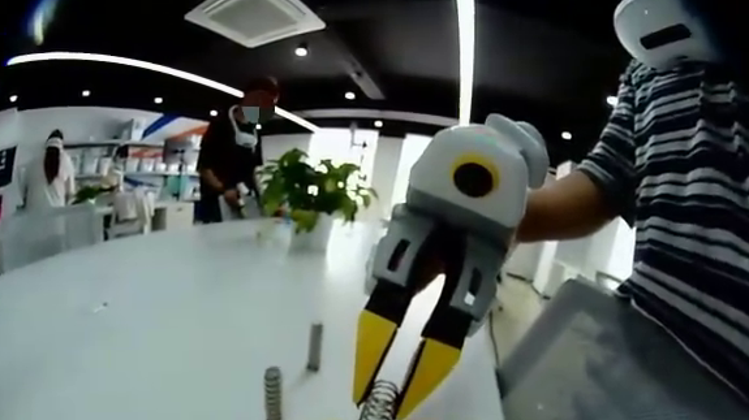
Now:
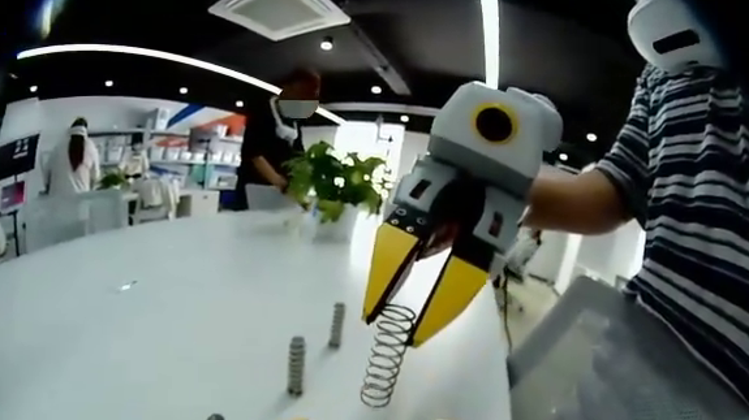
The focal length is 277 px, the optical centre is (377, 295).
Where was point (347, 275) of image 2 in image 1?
[323, 287]
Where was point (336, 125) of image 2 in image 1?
[310, 132]
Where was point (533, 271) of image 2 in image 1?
[511, 269]
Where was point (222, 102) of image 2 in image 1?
[196, 111]
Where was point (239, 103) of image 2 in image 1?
[213, 112]
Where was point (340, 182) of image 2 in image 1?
[314, 190]
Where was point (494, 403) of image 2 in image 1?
[486, 419]
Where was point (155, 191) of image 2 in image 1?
[130, 204]
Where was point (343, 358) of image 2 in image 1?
[323, 381]
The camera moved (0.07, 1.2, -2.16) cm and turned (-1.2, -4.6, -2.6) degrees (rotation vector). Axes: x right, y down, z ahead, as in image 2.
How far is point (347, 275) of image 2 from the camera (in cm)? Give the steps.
Match in image 1: (323, 287)
Lens distortion: small
Without the rotation = (323, 287) rotated by (1.2, 4.6, 2.6) degrees = (346, 279)
Parallax in y = 279 - 275 = 4 px, too small to triangulate
Depth by eye ≈ 58.3 cm
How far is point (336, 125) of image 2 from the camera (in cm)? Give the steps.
Match in image 1: (310, 132)
Lens distortion: too large to triangulate
Depth by eye ≈ 509.1 cm
